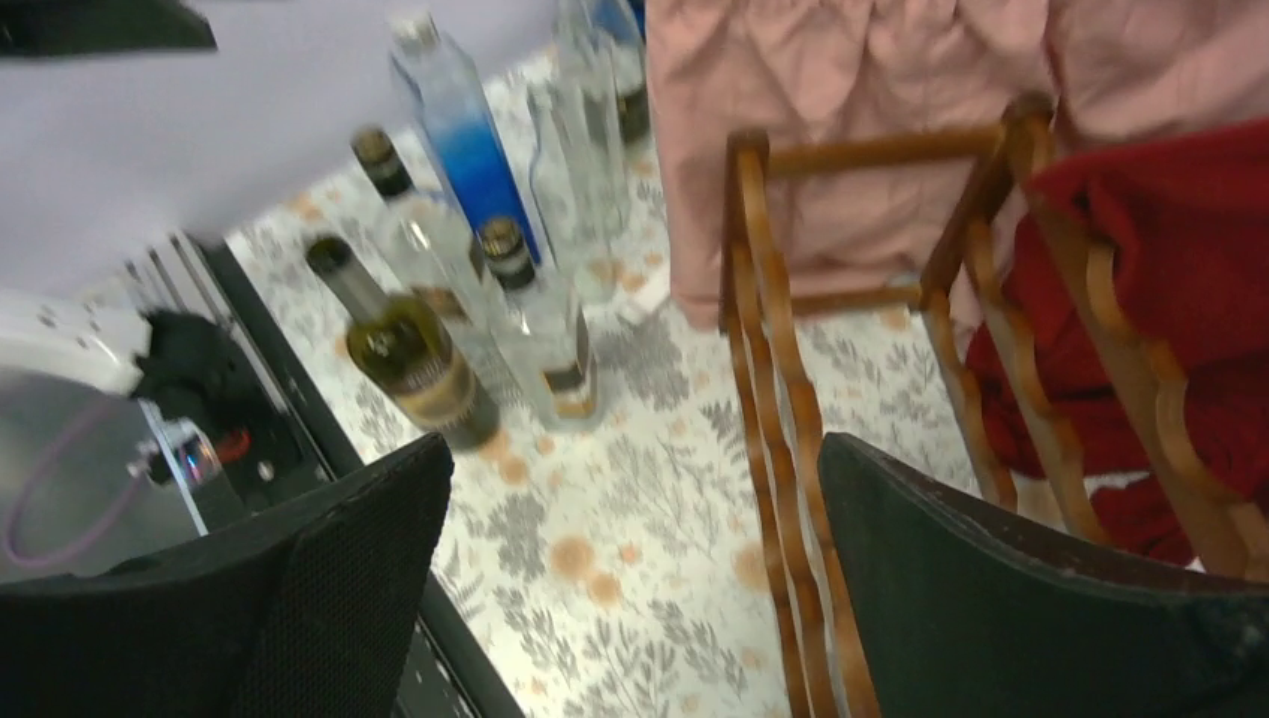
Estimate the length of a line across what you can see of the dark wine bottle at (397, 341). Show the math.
True span ≈ 7.0 cm
Opposite edges: (365, 374), (430, 310)
Apparent span = √((430 - 365)² + (374 - 310)²) = 91 px
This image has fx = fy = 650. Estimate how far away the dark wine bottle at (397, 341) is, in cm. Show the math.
Distance from the camera = focal length · true span / apparent span = 650 · 7.0 / 91 = 50.0 cm
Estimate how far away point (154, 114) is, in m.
0.731
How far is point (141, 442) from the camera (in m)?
0.693
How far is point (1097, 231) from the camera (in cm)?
40.0
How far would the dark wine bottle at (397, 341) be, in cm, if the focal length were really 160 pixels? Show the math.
Distance from the camera = focal length · true span / apparent span = 160 · 7.0 / 91 = 12.3 cm
